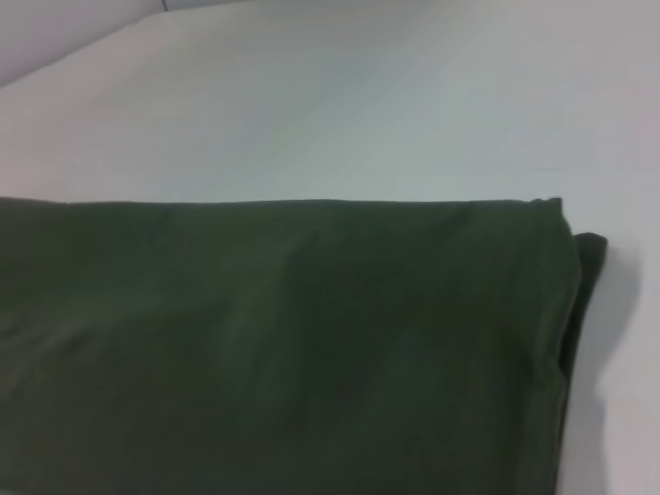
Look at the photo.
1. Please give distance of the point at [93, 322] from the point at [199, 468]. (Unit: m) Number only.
0.140
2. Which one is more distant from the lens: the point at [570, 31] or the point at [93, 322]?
point at [570, 31]
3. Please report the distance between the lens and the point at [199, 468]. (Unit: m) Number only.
0.252
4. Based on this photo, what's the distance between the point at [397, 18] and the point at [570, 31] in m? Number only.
0.254
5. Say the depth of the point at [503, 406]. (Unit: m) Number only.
0.247
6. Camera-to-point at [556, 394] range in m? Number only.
0.247
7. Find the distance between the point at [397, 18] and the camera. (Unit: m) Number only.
0.811
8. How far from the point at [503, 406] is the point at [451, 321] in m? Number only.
0.053
